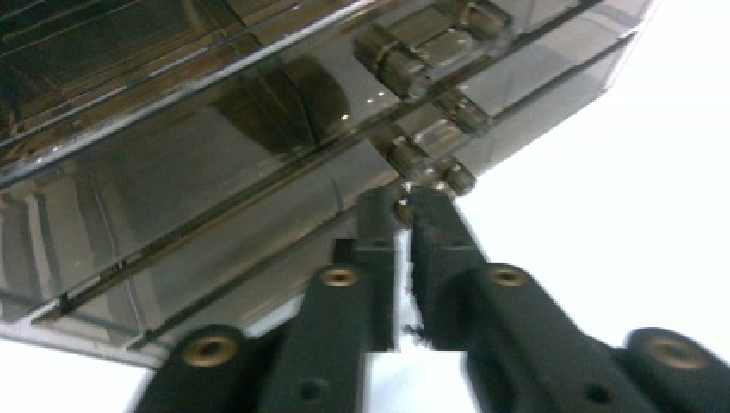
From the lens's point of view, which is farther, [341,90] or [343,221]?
[343,221]

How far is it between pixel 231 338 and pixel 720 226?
0.187 meters

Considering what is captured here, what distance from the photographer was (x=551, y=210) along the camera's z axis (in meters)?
0.159

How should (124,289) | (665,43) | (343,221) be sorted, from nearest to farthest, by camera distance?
(124,289) → (343,221) → (665,43)

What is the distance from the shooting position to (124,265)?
83 mm

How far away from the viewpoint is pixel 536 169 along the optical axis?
17.0cm

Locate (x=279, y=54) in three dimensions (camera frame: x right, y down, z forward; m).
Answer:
(-0.017, -0.030, 0.072)

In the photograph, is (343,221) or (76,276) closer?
(76,276)

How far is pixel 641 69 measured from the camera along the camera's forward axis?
0.629 feet

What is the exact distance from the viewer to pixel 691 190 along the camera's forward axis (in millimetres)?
157

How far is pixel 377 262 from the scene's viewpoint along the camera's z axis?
0.076 m

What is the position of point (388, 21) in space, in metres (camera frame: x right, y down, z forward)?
(0.005, -0.041, 0.082)

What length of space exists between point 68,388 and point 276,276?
0.106 meters

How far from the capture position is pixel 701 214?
0.152m

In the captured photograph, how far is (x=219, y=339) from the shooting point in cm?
6.0

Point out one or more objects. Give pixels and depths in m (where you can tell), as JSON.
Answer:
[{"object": "small drawer knob", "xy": [402, 212]}, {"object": "box", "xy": [216, 172], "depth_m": 0.084}]

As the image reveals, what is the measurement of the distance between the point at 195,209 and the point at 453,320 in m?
0.064

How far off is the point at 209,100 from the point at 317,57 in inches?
0.93
